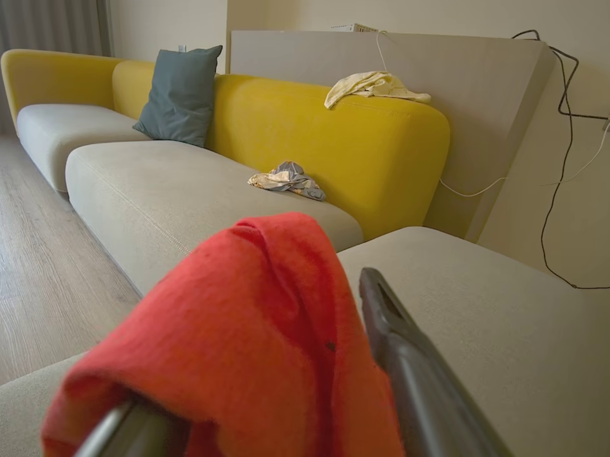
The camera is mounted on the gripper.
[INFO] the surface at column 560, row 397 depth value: 42 cm
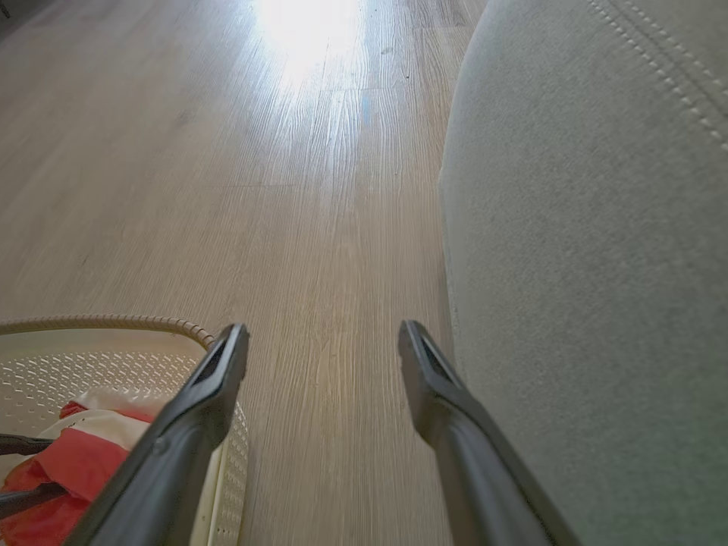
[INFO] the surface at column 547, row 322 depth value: 19 cm
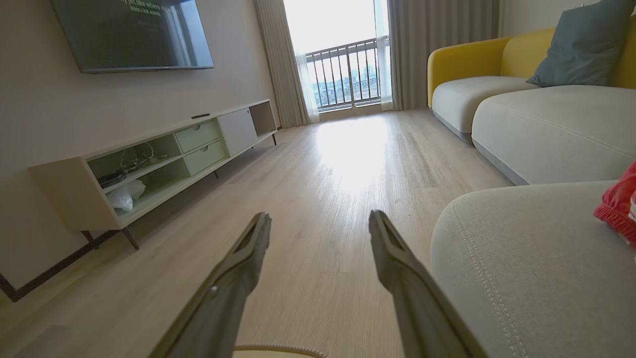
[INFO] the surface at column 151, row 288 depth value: 93 cm
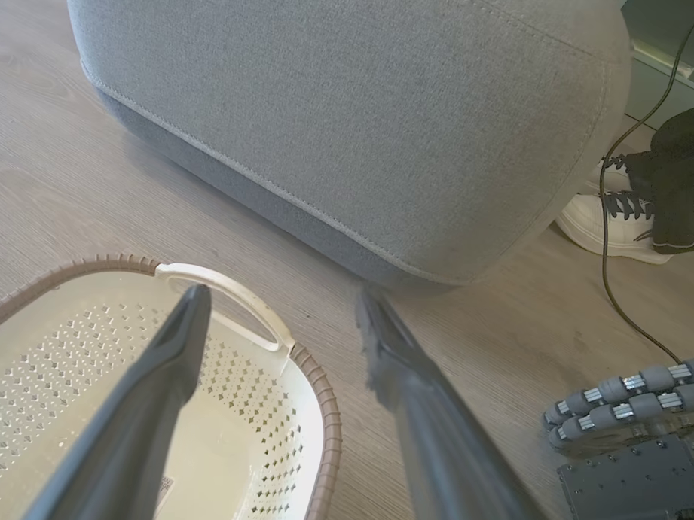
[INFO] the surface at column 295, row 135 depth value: 35 cm
